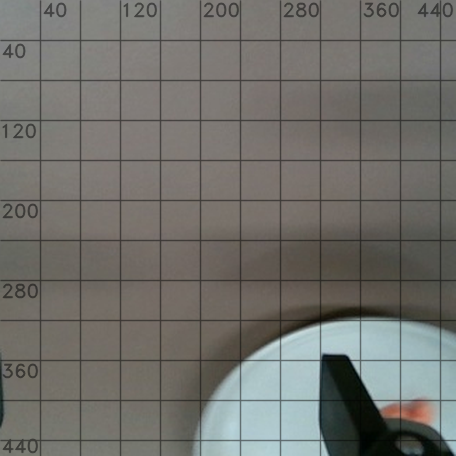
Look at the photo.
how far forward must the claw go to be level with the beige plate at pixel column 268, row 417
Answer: 0.16 meters
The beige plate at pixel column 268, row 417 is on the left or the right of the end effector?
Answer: right
